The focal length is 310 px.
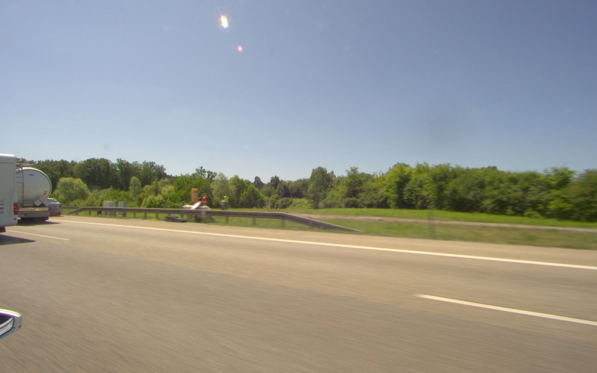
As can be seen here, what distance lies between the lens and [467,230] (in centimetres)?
1402

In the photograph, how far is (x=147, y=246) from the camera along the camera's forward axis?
926 cm

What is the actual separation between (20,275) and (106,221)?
46.5 ft

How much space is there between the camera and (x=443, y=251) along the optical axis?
28.6 ft

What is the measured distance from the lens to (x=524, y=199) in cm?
2459

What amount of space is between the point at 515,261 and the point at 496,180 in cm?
2313

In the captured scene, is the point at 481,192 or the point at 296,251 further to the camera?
the point at 481,192

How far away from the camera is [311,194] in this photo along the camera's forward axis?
67.5 meters

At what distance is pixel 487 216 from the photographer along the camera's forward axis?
24.0 metres

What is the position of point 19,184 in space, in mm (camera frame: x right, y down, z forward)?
(-9264, -61, 10482)

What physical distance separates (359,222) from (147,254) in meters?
12.7

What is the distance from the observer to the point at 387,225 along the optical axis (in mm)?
16155

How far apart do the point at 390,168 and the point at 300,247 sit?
3436 centimetres

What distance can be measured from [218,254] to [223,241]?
255 cm

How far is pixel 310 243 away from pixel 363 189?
38505mm

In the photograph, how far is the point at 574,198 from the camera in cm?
2199

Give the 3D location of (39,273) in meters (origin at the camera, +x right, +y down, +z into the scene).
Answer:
(-5.03, 1.62, 6.08)

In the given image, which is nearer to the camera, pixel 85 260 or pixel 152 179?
pixel 85 260

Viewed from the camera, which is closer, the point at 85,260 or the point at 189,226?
the point at 85,260

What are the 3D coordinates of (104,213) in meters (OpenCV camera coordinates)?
(-15.26, 2.06, 24.76)

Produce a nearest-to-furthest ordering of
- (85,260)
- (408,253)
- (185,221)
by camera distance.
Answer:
(85,260)
(408,253)
(185,221)

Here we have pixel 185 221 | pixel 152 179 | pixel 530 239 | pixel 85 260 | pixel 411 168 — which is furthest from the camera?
pixel 152 179

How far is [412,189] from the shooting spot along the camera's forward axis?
35992mm
